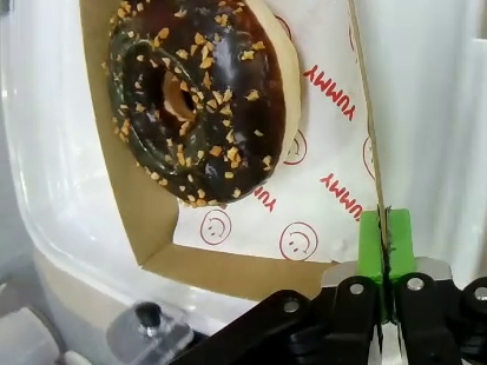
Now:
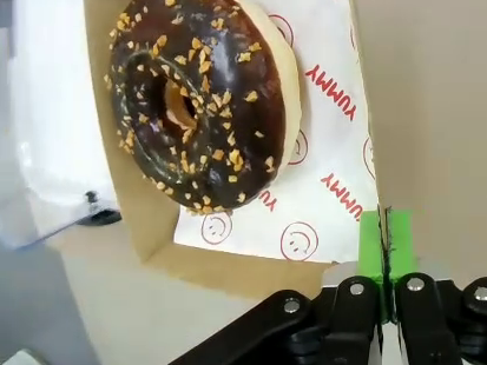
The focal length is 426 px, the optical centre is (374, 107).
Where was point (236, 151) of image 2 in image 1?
moved
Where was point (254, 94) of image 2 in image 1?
moved
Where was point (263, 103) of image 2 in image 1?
moved
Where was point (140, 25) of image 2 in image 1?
moved
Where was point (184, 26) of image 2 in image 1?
moved
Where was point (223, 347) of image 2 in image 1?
on the gripper
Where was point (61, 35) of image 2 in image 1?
out of view
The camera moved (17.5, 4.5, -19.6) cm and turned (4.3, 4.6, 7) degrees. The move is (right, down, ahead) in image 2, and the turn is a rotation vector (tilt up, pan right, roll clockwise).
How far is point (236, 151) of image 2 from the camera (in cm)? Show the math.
Same point in image 1: it moved, so can't triangulate
Estimated depth: about 15.3 cm
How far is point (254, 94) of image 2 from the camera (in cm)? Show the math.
Same point in image 1: it moved, so can't triangulate
Estimated depth: about 14.9 cm
